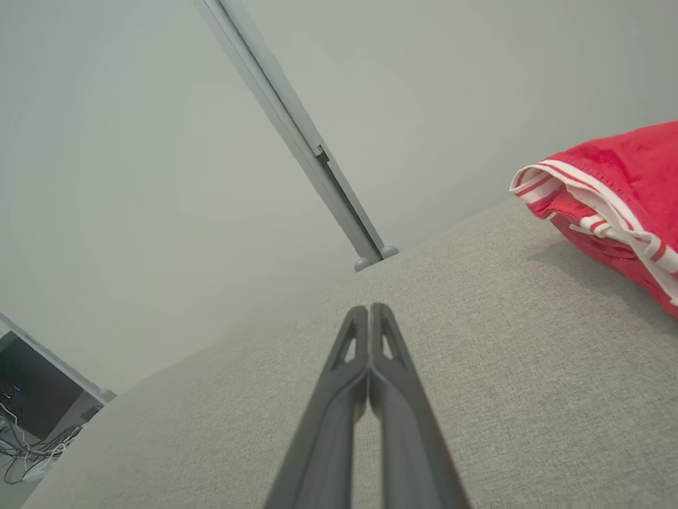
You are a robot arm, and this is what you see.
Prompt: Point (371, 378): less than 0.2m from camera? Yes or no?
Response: yes

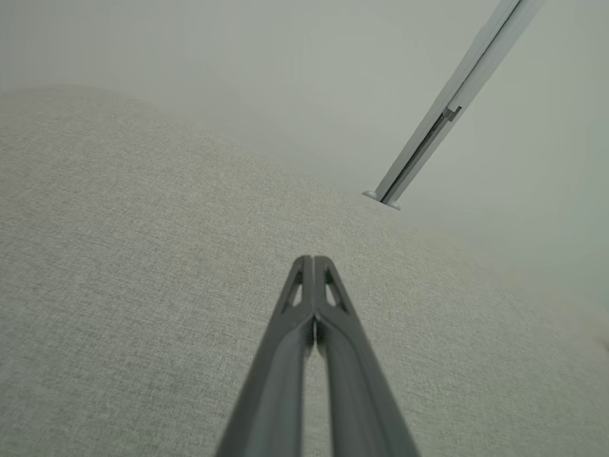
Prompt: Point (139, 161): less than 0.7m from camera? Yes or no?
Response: yes

